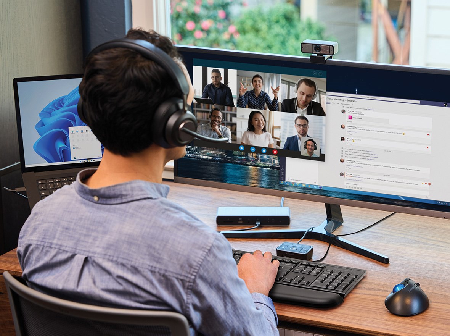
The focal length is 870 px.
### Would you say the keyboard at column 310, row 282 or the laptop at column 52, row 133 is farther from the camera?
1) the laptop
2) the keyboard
1

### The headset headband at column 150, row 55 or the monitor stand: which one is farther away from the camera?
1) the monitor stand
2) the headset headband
1

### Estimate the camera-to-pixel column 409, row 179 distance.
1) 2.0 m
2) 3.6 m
1

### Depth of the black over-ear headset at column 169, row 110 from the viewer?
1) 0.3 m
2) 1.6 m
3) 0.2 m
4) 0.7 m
2

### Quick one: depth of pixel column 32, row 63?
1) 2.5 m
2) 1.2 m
1

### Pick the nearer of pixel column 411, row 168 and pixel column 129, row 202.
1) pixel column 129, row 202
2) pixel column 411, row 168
1

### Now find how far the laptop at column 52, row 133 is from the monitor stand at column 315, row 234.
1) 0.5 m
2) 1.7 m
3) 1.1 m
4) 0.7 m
4

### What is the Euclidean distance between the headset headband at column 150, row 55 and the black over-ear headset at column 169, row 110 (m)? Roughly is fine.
0.1 m.

